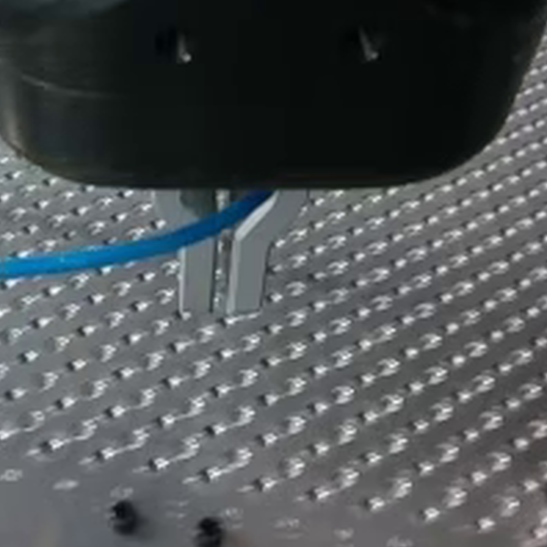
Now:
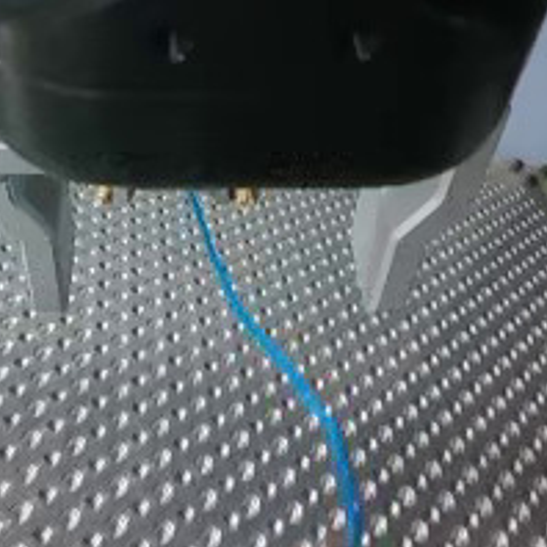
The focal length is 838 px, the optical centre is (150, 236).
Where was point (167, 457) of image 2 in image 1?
[487, 218]
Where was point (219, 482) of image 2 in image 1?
[537, 238]
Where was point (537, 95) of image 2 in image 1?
out of view
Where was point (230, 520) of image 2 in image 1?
out of view
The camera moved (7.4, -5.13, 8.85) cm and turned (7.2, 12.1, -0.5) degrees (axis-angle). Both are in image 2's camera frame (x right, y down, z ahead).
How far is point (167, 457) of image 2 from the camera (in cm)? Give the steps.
Match in image 1: (487, 218)
Lens distortion: small
With the camera's turn undone = (487, 218) rotated by (-7.2, -12.1, 0.5) degrees = (296, 324)
Disparity in y = 324 − 457 = -133 px
Pixels from centre = 324 − 236 = 88 px
Depth = (focal length × move down − pixels from centre × move ahead) / disparity = (838 × (-5.13) − 88 × 8.85) / (-133) = (-4298.94 − 778.8) / (-133) = -5077.74 / (-133) = 38.2 cm
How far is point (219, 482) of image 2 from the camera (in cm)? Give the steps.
Match in image 1: (537, 238)
Lens distortion: small
With the camera's turn undone = (537, 238) rotated by (-7.2, -12.1, 0.5) degrees = (340, 343)
Disparity in y = 343 − 482 = -139 px
Pixels from centre = 343 − 236 = 107 px
Depth = (focal length × move down − pixels from centre × move ahead) / disparity = (838 × (-5.13) − 107 × 8.85) / (-139) = (-4298.94 − 946.95) / (-139) = -5245.89 / (-139) = 37.7 cm
